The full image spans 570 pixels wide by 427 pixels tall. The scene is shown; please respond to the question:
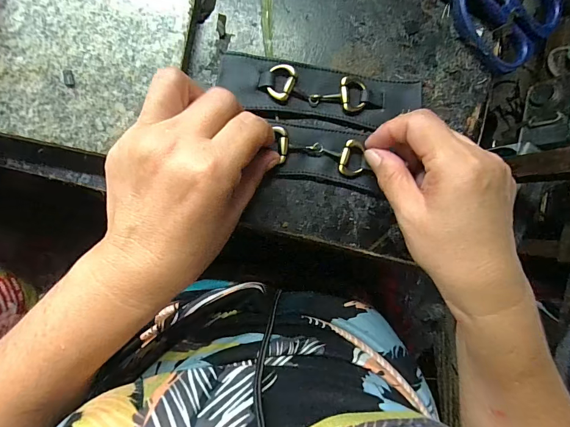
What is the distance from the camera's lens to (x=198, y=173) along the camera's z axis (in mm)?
172

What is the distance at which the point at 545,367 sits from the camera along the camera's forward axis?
0.231m

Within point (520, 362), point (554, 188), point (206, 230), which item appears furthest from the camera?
point (554, 188)

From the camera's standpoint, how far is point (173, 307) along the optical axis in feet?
1.025

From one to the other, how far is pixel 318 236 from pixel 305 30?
0.152 m

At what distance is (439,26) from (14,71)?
11.57 inches

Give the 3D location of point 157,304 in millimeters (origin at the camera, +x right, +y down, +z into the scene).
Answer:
(-71, 51, 196)

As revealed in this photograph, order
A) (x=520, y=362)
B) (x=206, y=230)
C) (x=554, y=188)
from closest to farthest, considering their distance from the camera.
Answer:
(x=206, y=230)
(x=520, y=362)
(x=554, y=188)

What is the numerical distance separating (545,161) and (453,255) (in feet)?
1.723

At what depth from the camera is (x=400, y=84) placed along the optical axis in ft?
0.849

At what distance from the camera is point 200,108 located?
189 millimetres

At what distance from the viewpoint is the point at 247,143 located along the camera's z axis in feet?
0.617

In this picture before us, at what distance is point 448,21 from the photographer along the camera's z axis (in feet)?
0.890

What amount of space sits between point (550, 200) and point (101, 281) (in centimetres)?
94.9

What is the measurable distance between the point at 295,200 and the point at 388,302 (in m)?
0.261

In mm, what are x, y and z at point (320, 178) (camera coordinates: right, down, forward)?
(26, -25, 255)

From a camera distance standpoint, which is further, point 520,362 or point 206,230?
point 520,362

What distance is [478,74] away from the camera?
0.272 m

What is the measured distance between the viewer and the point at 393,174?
225 millimetres

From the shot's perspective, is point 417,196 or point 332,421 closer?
point 332,421

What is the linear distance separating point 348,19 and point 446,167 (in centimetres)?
14.3

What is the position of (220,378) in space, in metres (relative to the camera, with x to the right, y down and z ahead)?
(-0.040, 0.100, 0.215)

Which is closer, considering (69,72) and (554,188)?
(69,72)
